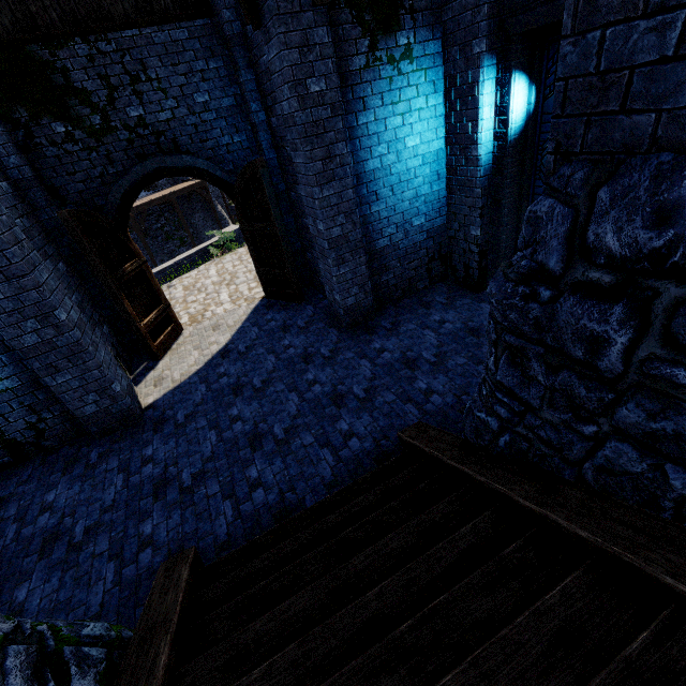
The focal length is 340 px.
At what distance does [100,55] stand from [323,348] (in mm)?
6956

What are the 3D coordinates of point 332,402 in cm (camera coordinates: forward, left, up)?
(589, 17, -102)

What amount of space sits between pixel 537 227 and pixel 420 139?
5594 millimetres

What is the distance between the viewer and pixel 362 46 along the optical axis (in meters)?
5.62

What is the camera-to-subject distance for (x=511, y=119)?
5.66m

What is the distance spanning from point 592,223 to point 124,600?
5.66 meters

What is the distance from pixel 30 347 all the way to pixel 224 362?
321cm

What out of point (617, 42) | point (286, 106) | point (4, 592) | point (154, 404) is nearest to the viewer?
point (617, 42)

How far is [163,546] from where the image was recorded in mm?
4367

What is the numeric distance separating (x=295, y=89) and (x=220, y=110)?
335 centimetres

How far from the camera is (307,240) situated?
28.2ft

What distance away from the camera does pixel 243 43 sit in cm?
692

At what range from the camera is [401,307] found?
803 centimetres

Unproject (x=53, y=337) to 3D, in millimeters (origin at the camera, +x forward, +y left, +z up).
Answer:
(5273, 4458, 91)

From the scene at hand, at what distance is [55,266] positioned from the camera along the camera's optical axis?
6.52 metres

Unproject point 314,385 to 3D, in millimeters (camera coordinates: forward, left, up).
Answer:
(6352, 526, -784)

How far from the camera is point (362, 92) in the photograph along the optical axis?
5.93 meters

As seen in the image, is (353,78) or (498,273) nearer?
(498,273)

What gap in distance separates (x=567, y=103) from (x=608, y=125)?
0.28 meters

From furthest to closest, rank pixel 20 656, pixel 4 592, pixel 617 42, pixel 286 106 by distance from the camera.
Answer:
pixel 286 106
pixel 4 592
pixel 20 656
pixel 617 42

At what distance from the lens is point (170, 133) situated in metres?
7.40

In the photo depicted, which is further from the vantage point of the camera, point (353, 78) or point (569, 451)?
point (353, 78)

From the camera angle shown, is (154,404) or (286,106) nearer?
(286,106)
